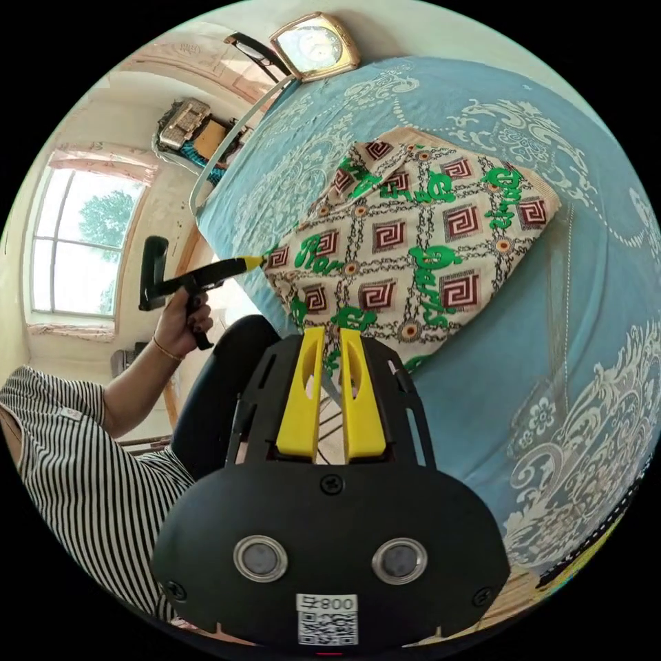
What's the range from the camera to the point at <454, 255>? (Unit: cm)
That's 22.6 centimeters.
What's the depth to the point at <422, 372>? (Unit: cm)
It's 25.3 centimeters away.
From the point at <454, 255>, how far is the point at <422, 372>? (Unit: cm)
The distance is about 17.3 centimeters.
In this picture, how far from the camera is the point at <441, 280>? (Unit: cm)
Its depth is about 23.6 centimeters.
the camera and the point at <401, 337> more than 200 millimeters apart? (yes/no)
Yes
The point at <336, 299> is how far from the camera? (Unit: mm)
Around 323 millimeters.
